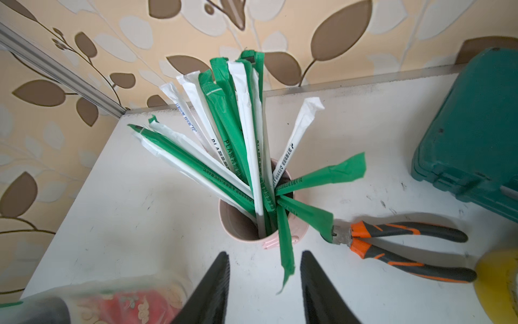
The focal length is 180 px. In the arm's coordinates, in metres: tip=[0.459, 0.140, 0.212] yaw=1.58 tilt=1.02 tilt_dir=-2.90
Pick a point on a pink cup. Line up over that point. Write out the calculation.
Pink cup: at (232, 221)
Going straight down, the gripper lands at: (312, 267)
Gap right in the image ≈ -0.078 m
Gap up in the image ≈ 0.045 m
Image right, in the arm's axes = (cos(yaw), sin(yaw)) = (cos(1.58), sin(1.58)) = (-0.009, 1.000)
Image up, in the arm's axes = (-sin(yaw), cos(yaw)) = (-1.000, -0.009)
Move = gap right * image right + gap up * image up = -0.078 * (-0.009, 1.000) + 0.045 * (-1.000, -0.009) = (-0.044, -0.078) m
Target = tip + move = (0.459, 0.140) + (-0.044, -0.078) = (0.415, 0.062) m
Length of the move = sqrt((-0.044)^2 + (-0.078)^2) = 0.090 m
Lined up to begin with (within 0.02 m)? 0.090 >= 0.02, so no
